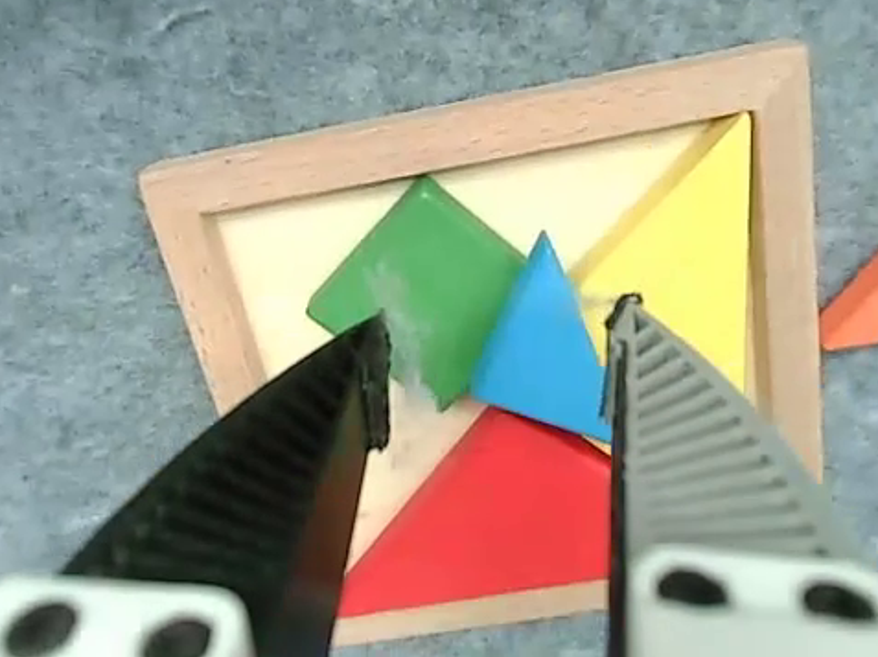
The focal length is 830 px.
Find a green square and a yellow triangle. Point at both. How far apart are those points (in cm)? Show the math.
Green square: at (431, 265), depth ≈ 15.7 cm
Yellow triangle: at (678, 247), depth ≈ 15.5 cm
Gap in the image plane ≈ 4.6 cm
Depth gap = 15.7 − 15.5 = 0.2 cm
Distance = √(gap in the image plane² + depth gap²) = √(4.6² + 0.2²) = 4.6 cm
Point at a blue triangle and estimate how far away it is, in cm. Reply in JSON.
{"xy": [538, 370], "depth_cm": 15.7}
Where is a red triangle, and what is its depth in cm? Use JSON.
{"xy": [510, 518], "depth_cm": 17.8}
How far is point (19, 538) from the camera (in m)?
0.192
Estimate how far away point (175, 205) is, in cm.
15.3
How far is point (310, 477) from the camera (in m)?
0.096
